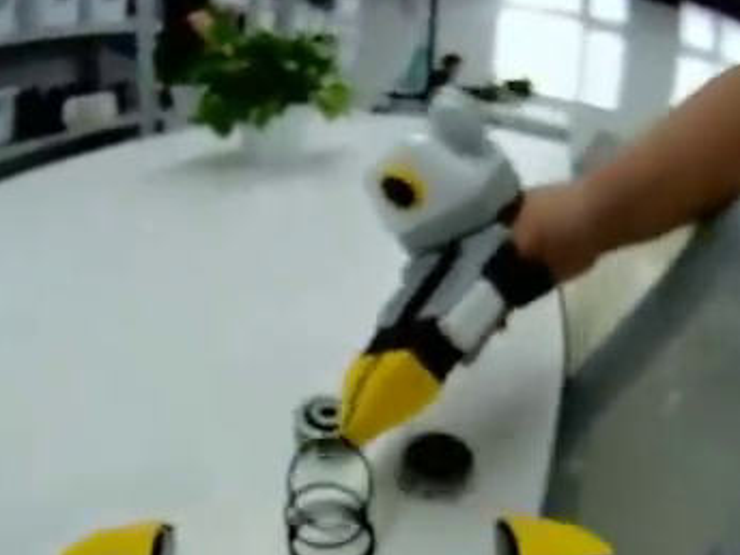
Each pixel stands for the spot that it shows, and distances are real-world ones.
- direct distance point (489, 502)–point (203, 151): 40.3 in
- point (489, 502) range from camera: 9.4 in
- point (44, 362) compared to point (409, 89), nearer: Point (44, 362)
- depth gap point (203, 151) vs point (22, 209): 15.4 in
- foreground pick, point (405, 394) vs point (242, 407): Point (405, 394)
